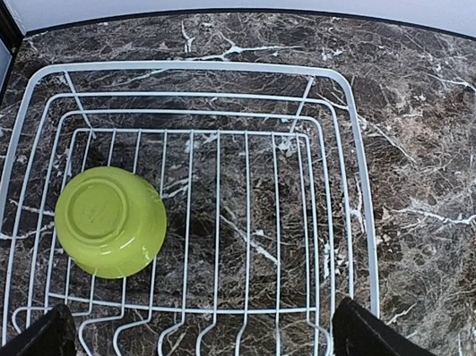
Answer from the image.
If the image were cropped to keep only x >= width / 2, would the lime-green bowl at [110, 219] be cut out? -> yes
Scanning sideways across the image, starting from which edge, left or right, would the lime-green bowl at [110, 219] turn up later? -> right
